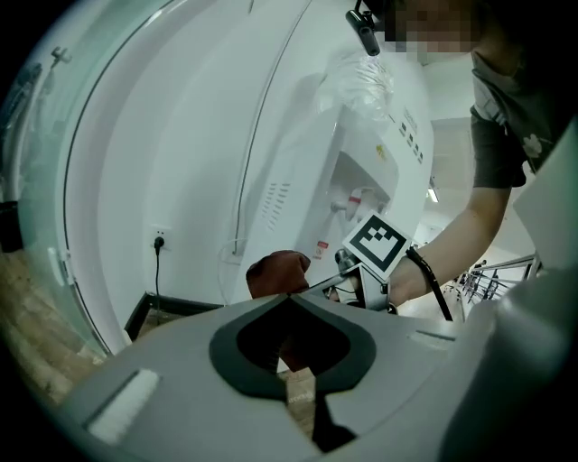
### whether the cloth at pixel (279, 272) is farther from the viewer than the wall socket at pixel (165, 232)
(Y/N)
N

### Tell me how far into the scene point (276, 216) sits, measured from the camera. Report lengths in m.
approximately 0.323 m

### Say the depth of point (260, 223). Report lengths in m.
approximately 0.408 m

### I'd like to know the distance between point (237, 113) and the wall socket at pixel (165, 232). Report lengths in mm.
approximately 483 mm

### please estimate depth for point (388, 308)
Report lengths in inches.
approximately 4.6 in

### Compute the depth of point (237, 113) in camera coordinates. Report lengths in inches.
approximately 14.3 in

